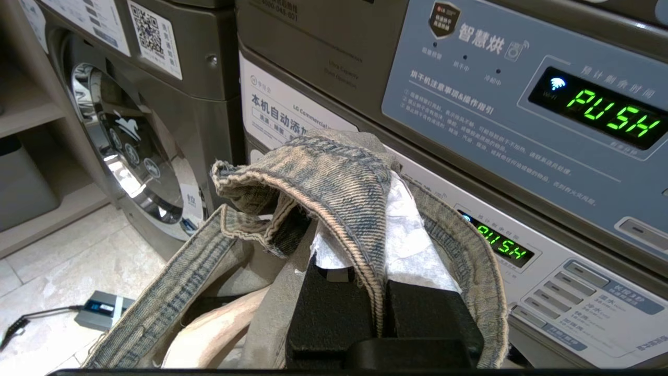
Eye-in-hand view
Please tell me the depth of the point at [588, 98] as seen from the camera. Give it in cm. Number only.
19.3
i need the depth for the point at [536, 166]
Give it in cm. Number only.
23.3
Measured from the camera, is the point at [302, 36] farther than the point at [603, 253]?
yep
